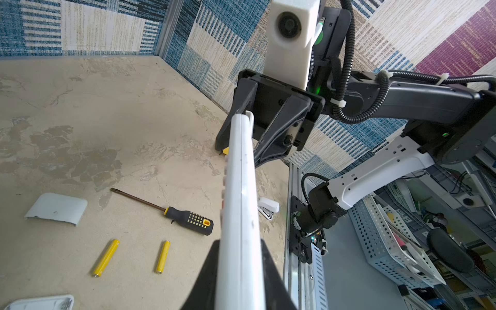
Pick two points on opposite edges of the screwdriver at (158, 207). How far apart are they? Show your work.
Actual size ≈ 19.0 cm
Endpoints: (110, 190), (212, 228)
Size in pixels = √((212 - 110)² + (228 - 190)²) = 109 px
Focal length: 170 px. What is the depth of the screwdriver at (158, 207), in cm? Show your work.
Depth = focal length · actual size / size in pixels = 170 · 19.0 / 109 = 29.6 cm
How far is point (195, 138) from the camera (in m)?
0.518
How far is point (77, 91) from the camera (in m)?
0.388
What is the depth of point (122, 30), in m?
0.564
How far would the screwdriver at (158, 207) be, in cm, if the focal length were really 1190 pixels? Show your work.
Depth = focal length · actual size / size in pixels = 1190 · 19.0 / 109 = 207.4 cm
